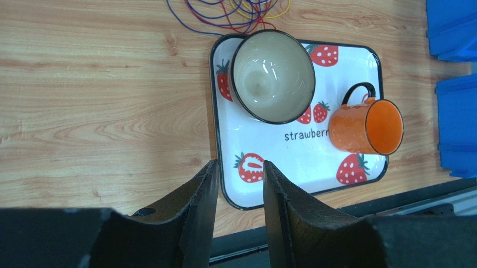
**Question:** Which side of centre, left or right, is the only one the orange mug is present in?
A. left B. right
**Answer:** B. right

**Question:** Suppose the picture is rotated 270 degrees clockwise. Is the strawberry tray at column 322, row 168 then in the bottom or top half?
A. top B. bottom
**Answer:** A. top

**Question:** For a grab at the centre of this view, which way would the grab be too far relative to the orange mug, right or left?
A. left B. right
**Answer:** A. left

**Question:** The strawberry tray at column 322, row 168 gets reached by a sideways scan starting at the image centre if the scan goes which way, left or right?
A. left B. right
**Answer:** B. right

